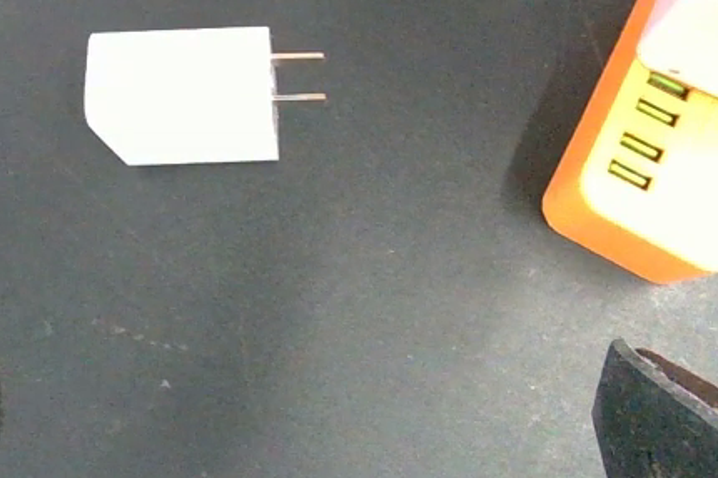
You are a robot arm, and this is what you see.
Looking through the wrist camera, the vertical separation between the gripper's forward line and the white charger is 1.0 cm up.
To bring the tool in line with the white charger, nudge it left.
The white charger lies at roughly 17.8 cm from the camera.
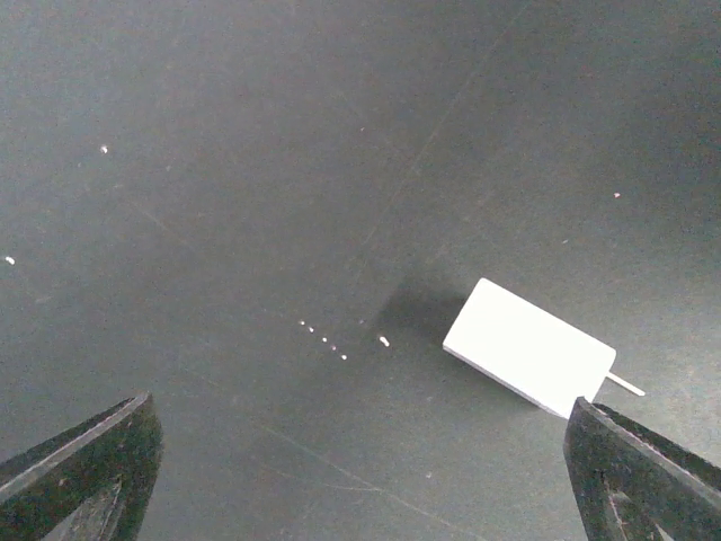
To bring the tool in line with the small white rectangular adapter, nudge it right.
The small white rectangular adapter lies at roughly 15.2 cm from the camera.
